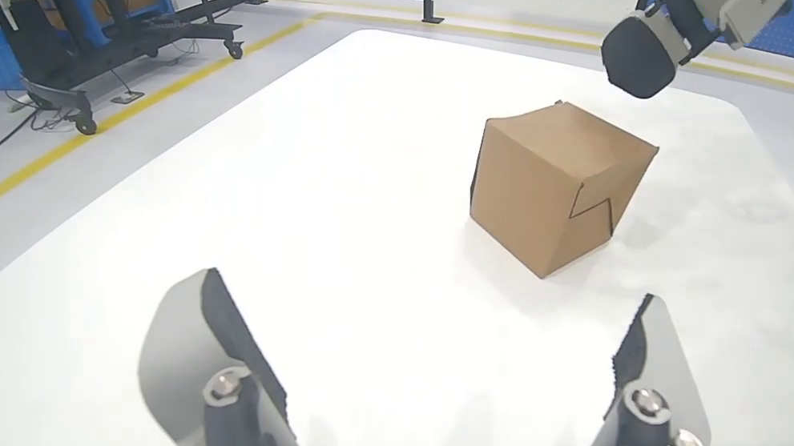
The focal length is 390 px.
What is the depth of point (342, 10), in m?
2.958
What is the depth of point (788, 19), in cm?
224.4
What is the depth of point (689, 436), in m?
0.083
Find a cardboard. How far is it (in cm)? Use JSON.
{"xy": [558, 175], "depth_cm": 22.0}
